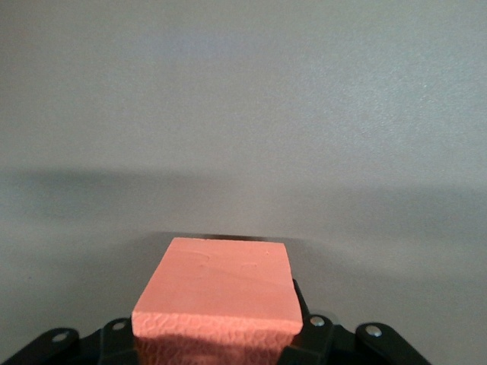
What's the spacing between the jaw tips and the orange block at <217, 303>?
~6.0 centimeters
